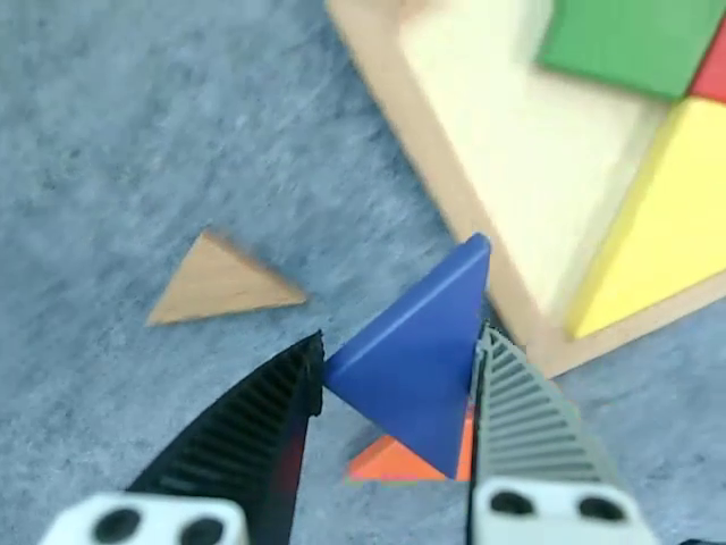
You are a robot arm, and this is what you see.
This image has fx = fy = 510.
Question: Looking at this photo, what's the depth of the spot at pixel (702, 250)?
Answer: Around 5.4 inches

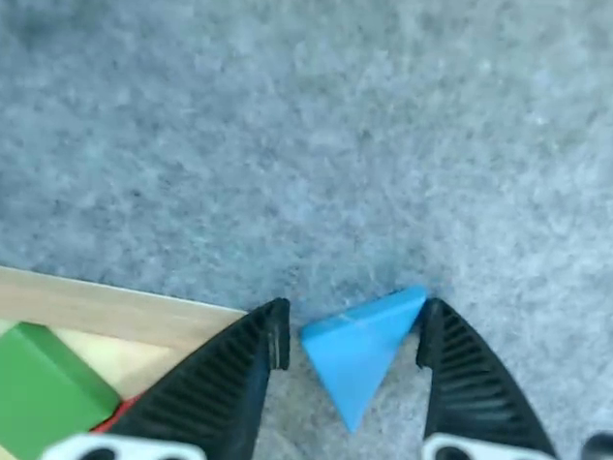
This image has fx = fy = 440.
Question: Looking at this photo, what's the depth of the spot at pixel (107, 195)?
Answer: Around 4.3 inches

